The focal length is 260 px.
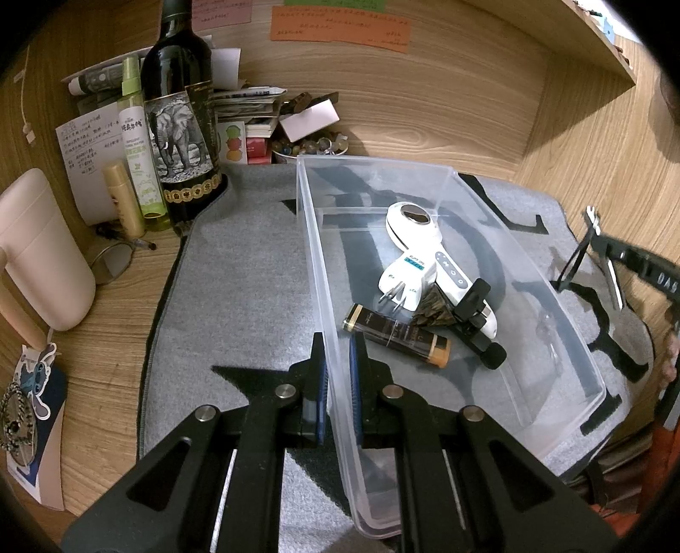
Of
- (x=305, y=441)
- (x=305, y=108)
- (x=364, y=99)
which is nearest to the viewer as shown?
(x=305, y=441)

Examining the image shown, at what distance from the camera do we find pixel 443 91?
13.34 inches

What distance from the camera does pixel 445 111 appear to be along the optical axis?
0.366 metres

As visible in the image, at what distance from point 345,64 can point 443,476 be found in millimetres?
440

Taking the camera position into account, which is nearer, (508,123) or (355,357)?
(355,357)

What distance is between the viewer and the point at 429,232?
0.737ft

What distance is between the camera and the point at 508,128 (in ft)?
1.276

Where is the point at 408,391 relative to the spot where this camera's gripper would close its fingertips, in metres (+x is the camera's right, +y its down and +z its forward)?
(0.022, 0.003, -0.054)

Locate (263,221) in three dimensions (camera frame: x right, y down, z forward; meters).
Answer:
(-0.079, -0.055, 0.260)

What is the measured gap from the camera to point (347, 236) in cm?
26.0

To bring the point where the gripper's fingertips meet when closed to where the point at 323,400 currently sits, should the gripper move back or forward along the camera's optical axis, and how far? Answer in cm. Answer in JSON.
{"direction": "back", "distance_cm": 5.3}

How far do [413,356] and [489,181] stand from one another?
1.280 feet

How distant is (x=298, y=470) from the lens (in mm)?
118

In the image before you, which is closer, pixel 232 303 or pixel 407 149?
pixel 232 303

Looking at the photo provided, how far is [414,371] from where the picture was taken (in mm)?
170

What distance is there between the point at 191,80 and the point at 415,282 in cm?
25.1

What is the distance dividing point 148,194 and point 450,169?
33.4cm

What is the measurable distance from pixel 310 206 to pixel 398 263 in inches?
2.97

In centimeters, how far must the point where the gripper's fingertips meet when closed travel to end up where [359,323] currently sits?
4.9

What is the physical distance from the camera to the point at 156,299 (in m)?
0.198

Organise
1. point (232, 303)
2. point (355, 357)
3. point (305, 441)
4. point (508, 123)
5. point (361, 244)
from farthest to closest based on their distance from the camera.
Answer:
point (508, 123) > point (361, 244) > point (232, 303) > point (355, 357) > point (305, 441)

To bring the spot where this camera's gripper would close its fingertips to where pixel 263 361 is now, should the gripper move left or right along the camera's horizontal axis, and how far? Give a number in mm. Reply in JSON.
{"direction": "left", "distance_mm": 51}

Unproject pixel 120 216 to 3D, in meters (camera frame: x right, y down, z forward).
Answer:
(-0.263, -0.070, 0.225)

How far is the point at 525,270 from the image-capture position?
0.525 feet

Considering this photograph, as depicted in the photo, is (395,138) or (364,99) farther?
(395,138)

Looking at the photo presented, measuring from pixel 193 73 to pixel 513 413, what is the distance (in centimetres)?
38.0

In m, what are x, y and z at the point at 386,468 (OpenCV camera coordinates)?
(0.028, 0.116, 0.123)
